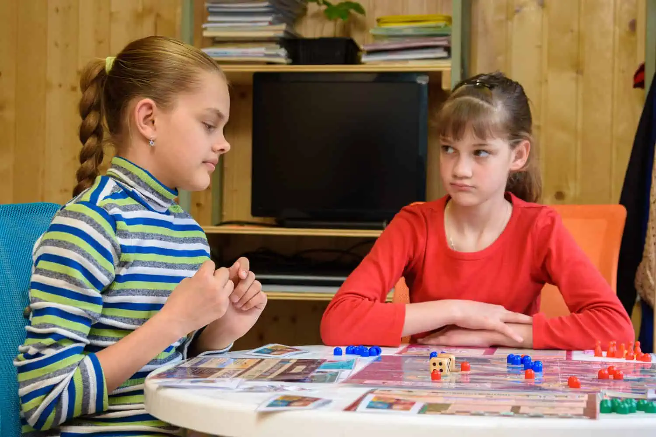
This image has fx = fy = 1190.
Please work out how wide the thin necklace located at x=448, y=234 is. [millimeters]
Roughly 118 mm.

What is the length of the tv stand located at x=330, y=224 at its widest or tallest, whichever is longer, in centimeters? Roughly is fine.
around 29 cm

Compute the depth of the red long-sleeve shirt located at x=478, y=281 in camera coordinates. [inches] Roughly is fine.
81 in.

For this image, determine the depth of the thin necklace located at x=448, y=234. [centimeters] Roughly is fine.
Approximately 211 cm.

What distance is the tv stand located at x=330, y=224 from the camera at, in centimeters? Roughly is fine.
Depth: 314 cm.

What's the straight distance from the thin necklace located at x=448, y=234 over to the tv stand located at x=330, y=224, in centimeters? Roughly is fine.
It comes to 105 cm.

